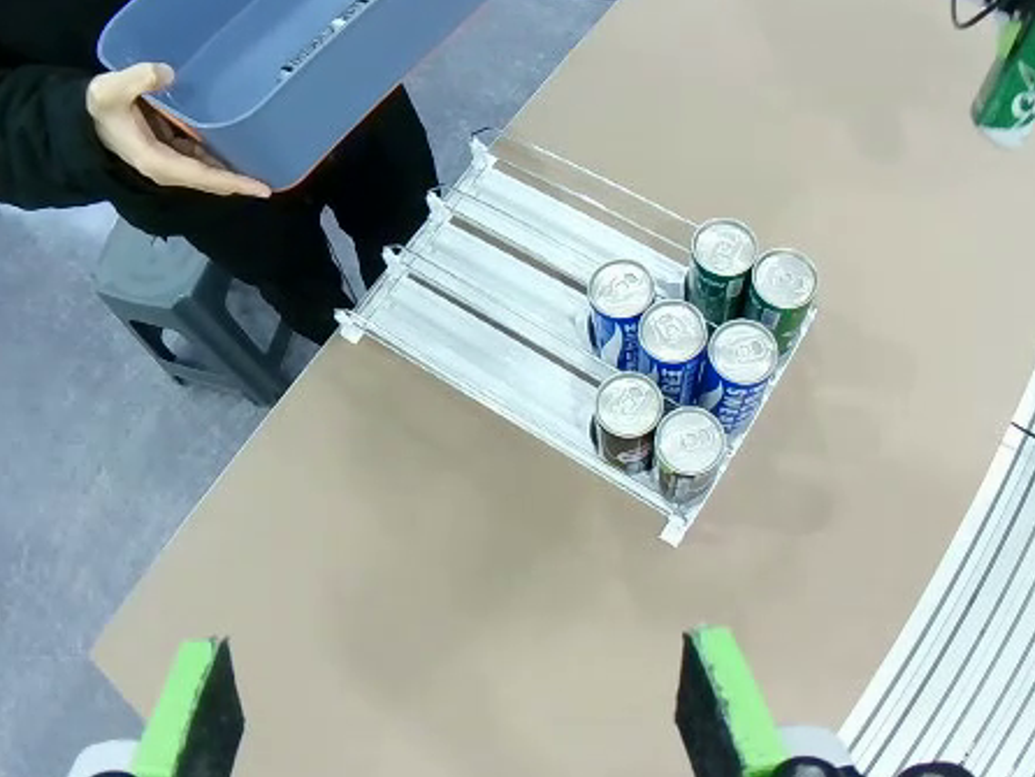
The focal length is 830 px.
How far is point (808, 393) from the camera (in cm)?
71.0
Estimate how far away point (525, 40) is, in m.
2.06
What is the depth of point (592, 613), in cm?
68.6
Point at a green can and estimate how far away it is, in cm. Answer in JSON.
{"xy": [785, 277], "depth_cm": 60.1}
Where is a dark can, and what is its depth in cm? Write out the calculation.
Position in the image: (630, 404)
Edges: (595, 423), (657, 423)
Apparent size = 657 - 595 = 62 px
Actual size ≈ 4.7 cm
Depth = focal length * actual size / apparent size = 830 * 4.7 / 62 = 62.9 cm
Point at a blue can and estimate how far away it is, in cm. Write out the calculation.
Position in the image: (671, 330)
Edges: (639, 353), (704, 353)
Apparent size = 704 - 639 = 65 px
Actual size ≈ 4.9 cm
Depth = focal length * actual size / apparent size = 830 * 4.9 / 65 = 62.6 cm
